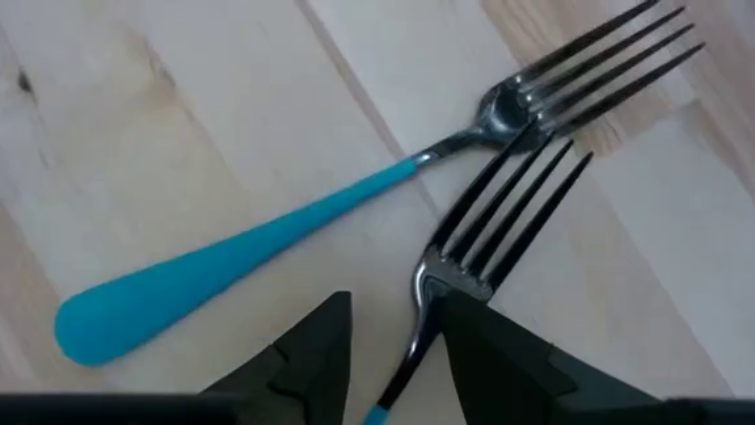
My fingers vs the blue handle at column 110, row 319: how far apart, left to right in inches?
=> 2.8 inches left
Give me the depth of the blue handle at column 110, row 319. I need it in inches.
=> about 4.0 inches
